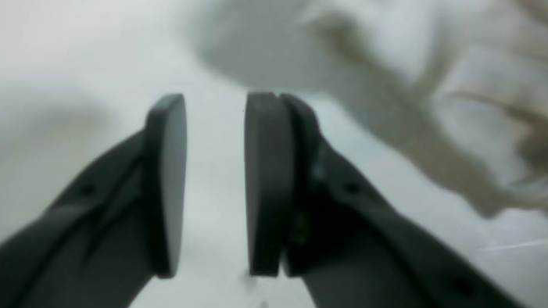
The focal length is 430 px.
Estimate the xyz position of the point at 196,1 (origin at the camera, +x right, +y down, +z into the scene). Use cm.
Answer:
(-4.3, -8.4, 23.1)

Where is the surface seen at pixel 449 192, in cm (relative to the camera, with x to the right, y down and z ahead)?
(8.5, 1.9, 22.0)

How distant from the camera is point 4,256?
0.062 m

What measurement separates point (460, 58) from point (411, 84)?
0.027 meters

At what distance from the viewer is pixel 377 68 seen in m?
0.223

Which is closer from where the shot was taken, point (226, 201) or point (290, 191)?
point (290, 191)

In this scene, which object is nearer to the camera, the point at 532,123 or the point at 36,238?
the point at 36,238

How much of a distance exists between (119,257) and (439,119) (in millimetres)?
182

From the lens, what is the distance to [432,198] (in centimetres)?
22.0

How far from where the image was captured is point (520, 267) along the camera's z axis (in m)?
0.219

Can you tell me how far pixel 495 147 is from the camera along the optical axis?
0.219 metres

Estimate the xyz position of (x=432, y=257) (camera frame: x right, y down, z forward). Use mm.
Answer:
(24, 16, 69)

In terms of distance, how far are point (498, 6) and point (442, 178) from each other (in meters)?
0.091

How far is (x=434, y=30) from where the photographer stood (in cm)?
22.3

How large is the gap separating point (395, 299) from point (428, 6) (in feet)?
0.629

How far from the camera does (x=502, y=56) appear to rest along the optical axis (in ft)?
0.722

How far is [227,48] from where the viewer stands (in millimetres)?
228

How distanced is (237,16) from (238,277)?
5.47 inches

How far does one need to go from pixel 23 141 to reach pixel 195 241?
0.118 metres

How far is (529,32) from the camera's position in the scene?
0.730 ft

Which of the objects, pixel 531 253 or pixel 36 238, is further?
pixel 531 253
